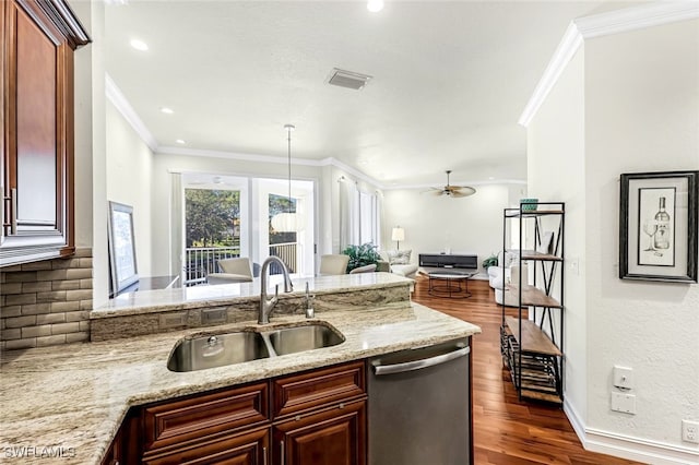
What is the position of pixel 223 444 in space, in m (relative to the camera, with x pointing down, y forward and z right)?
(0.77, 1.10, -0.46)

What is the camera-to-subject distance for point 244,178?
517 cm

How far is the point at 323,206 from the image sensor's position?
558 centimetres

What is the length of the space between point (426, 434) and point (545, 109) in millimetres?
2819

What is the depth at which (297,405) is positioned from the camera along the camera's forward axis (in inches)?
48.4

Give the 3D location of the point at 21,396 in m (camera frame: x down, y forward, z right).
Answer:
(0.53, 0.98, -1.06)

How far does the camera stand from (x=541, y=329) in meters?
2.85

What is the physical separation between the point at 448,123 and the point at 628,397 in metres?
2.99

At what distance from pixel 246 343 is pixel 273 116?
2.59 metres

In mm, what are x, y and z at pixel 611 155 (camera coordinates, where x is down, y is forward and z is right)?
(-484, 1911, 1645)

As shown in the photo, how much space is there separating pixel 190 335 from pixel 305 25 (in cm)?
192

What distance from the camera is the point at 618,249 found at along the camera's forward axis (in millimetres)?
1906

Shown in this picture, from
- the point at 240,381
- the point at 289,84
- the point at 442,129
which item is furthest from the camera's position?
the point at 442,129

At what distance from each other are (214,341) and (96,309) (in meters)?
0.57

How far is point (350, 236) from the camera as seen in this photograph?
6148mm

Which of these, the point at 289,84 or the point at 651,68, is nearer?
the point at 651,68

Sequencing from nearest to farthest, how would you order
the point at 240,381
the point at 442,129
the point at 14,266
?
1. the point at 240,381
2. the point at 14,266
3. the point at 442,129

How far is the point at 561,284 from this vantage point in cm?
236

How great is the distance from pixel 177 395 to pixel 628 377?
2.49 m

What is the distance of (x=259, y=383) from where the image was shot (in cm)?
117

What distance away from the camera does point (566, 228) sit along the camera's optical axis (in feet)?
7.52

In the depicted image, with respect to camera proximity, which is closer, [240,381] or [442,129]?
[240,381]

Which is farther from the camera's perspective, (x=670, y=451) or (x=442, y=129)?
(x=442, y=129)
